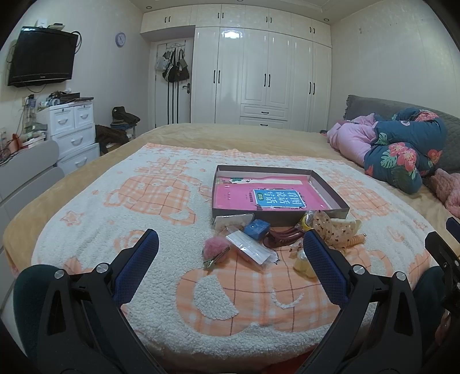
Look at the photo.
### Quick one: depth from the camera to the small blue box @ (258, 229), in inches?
About 11.2 in

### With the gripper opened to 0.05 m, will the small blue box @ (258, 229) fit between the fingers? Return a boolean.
True

